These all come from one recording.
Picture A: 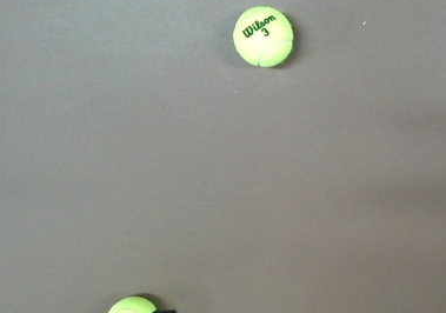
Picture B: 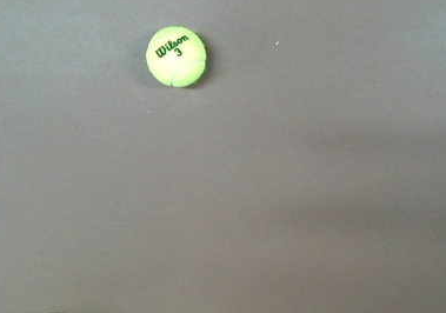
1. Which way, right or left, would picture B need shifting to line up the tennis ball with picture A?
right
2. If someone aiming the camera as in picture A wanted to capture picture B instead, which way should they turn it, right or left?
right
